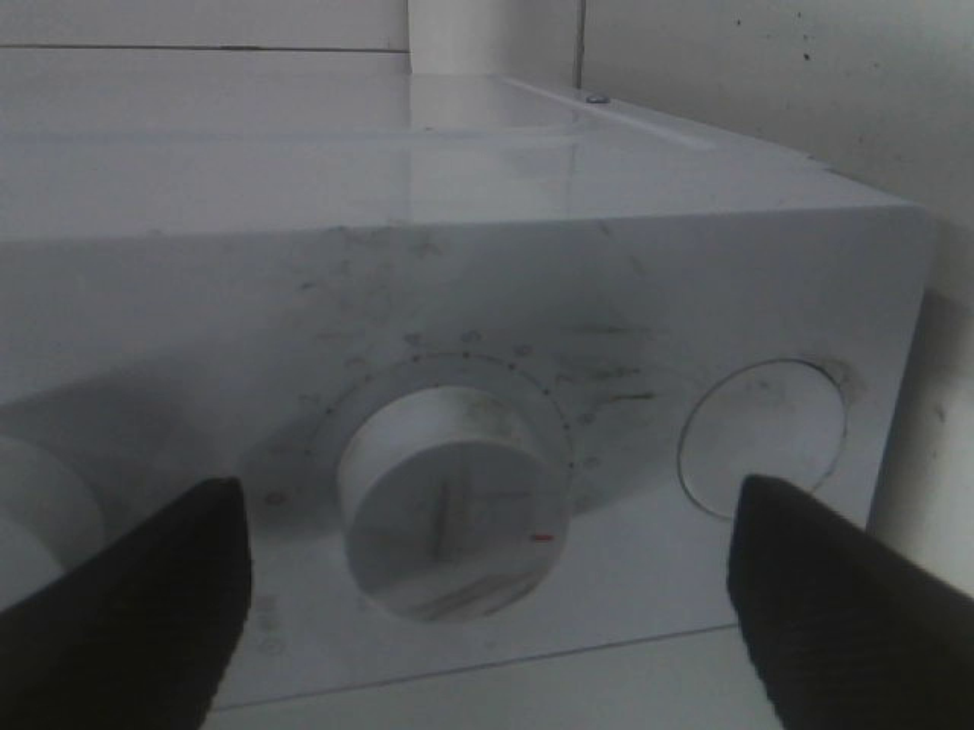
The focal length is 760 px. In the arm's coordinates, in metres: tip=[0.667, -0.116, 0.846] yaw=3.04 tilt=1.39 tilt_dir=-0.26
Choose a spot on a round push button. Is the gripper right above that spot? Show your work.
Round push button: at (761, 434)
Spot straight below the gripper: (488, 532)
Error right in the image ≈ -0.017 m (as if seen from straight overhead; perspective puts the point's pixel right of the landing spot)
Error up in the image ≈ 0.006 m
Image right, in the arm's axes = (cos(yaw), sin(yaw)) = (cos(3.04), sin(3.04)) = (-0.995, 0.101)
Image up, in the arm's axes = (-sin(yaw), cos(yaw)) = (-0.101, -0.995)
Move = error right × image right + error up × image up = -0.017 × (-0.995, 0.101) + 0.006 × (-0.101, -0.995) = (0.016, -0.008) m
Goal = tip + move = (0.667, -0.116) + (0.016, -0.008) = (0.683, -0.124) m
Distance to move = √(0.016² + (-0.008)²) = 0.018 m
Lined up (within 0.02 m)? 0.018 < 0.02, so yes
